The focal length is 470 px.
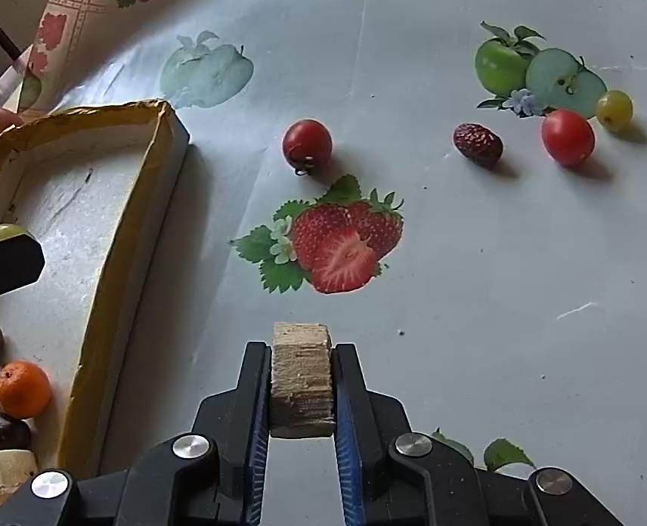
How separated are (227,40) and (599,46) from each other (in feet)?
0.94

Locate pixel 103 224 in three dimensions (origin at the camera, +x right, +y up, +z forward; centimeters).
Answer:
(-15.0, 2.6, 29.4)

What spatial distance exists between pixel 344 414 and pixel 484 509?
1.45 inches

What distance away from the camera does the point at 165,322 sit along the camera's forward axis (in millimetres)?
248

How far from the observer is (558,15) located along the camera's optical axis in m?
0.27

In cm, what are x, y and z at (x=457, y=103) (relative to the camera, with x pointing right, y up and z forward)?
(8.5, 9.9, 27.1)

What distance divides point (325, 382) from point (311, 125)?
0.606ft

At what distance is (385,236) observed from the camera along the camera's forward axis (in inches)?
9.56

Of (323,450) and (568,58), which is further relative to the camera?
(568,58)

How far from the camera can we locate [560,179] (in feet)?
0.76

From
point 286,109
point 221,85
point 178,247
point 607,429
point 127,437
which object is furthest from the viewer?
point 221,85

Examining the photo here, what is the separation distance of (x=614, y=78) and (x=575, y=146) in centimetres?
8.7

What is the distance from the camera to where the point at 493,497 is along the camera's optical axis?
0.227 ft

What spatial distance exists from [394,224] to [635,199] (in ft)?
0.45

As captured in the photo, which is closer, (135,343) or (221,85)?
(135,343)

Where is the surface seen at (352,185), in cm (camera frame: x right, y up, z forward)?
(1.7, 4.4, 26.3)

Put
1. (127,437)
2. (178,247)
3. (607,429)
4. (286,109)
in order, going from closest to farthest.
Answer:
(607,429) → (127,437) → (178,247) → (286,109)

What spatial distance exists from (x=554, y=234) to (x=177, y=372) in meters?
0.21

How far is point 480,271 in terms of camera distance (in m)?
0.22

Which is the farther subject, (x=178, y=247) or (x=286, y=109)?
(x=286, y=109)

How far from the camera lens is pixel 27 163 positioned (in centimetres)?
34.6

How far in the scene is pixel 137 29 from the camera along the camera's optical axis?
38.4 cm

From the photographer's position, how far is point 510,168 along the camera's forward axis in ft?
0.80
